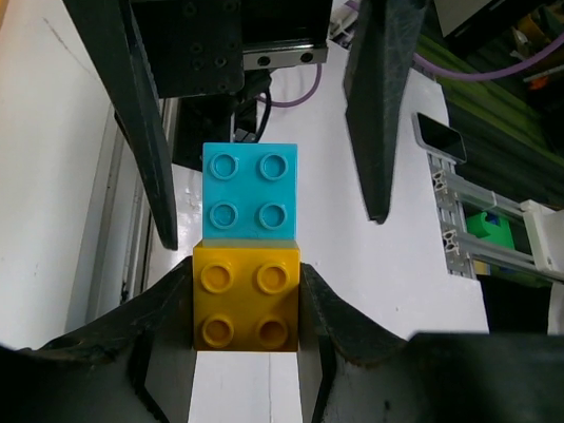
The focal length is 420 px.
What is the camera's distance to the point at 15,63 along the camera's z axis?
1.363 feet

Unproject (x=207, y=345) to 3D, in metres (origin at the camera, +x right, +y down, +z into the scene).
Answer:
(-0.022, 0.040, 0.121)

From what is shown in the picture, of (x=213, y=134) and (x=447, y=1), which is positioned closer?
(x=213, y=134)

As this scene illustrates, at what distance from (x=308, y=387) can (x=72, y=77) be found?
460 mm

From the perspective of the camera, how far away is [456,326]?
2.220ft

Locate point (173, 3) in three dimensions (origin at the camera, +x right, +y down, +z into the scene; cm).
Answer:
(-4.0, -7.7, 15.3)

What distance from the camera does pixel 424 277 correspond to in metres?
0.672

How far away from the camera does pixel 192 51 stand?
0.562ft

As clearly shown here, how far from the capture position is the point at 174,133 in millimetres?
493

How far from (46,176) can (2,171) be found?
3.7cm

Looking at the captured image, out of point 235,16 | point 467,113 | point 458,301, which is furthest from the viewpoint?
point 467,113

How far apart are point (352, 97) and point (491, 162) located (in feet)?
11.193

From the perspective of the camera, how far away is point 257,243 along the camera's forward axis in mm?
130

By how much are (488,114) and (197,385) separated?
3.694 m

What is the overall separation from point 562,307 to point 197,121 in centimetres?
90.3

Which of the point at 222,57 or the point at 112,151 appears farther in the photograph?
the point at 112,151

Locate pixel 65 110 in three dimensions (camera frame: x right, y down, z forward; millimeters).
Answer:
(-228, -107, 429)

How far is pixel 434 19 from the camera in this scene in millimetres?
3447

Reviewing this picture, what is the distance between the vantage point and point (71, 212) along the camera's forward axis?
39.4 cm

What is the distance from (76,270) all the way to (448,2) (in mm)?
3792

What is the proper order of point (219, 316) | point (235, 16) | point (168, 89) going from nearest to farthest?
point (219, 316) < point (235, 16) < point (168, 89)

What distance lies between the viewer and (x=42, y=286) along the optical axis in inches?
14.02

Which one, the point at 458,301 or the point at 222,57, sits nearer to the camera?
the point at 222,57
